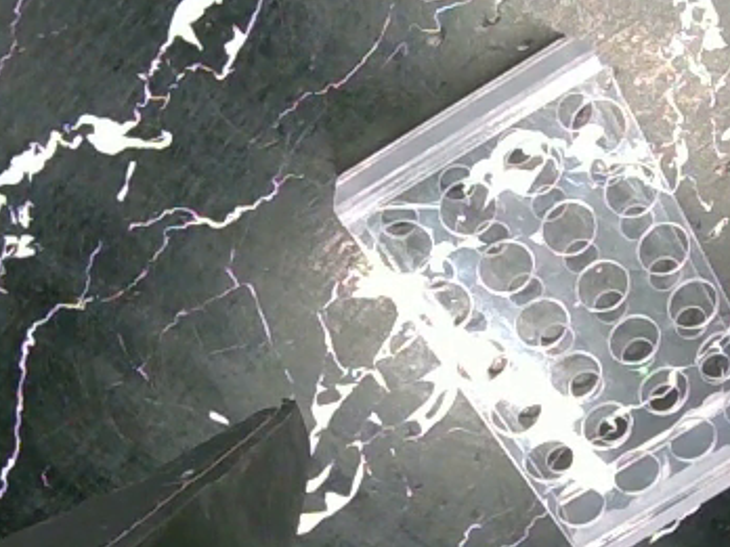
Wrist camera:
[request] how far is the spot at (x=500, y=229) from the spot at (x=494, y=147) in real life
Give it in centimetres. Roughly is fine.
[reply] 2 cm
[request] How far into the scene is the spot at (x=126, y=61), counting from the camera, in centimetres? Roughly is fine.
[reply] 25 cm
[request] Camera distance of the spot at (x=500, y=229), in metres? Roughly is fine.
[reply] 0.26 m
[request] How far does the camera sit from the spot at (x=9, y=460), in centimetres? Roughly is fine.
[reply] 29 cm
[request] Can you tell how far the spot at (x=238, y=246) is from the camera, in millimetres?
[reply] 265 mm
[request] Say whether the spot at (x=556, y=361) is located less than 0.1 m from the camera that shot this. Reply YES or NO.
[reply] NO
